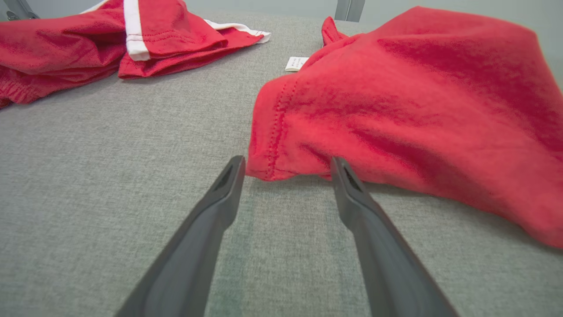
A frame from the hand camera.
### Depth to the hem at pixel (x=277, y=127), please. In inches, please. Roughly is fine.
The camera is 5 inches from the hem at pixel (x=277, y=127).

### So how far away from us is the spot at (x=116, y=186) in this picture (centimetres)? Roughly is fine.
Depth: 13 centimetres.

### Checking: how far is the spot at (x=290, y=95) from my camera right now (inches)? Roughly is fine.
Depth: 4 inches.

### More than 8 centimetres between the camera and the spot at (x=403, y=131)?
yes

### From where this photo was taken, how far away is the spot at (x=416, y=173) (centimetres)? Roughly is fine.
Roughly 12 centimetres.

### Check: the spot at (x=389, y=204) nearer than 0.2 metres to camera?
yes

